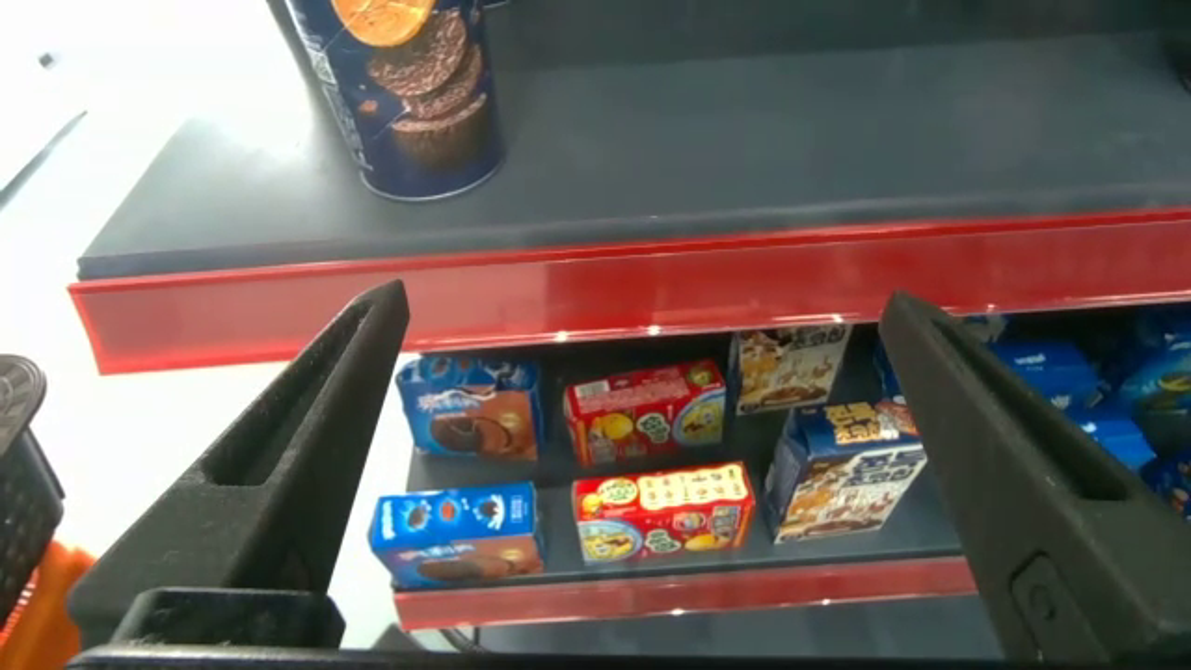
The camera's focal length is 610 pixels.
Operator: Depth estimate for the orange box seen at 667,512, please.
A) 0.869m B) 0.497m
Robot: B
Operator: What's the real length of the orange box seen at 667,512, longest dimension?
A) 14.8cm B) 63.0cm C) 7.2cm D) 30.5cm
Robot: A
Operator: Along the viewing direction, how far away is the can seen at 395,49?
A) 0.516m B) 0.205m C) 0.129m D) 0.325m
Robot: B
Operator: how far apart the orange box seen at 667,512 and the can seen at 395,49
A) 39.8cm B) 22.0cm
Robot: A
